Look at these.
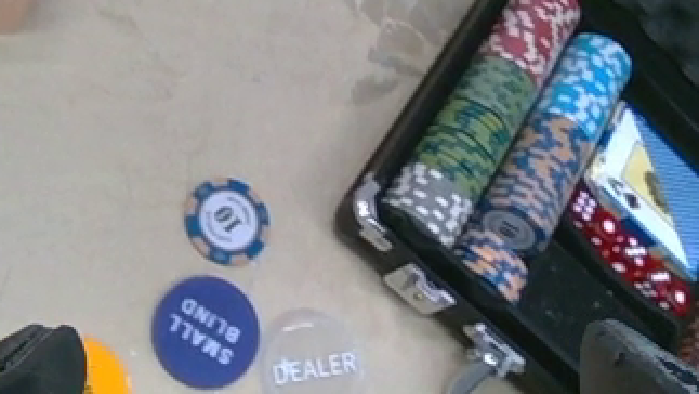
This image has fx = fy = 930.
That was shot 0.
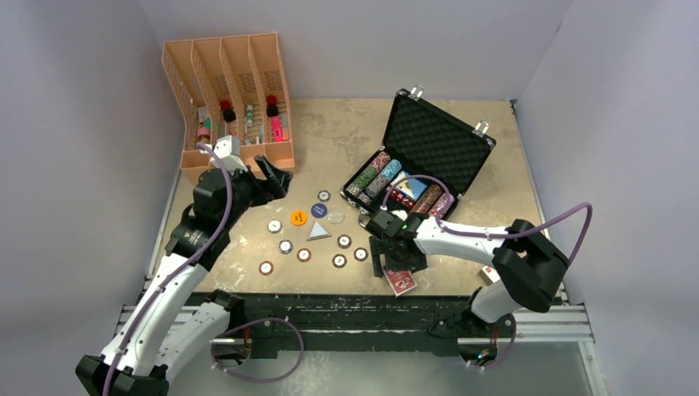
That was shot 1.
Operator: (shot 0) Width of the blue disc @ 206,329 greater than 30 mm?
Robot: Yes.
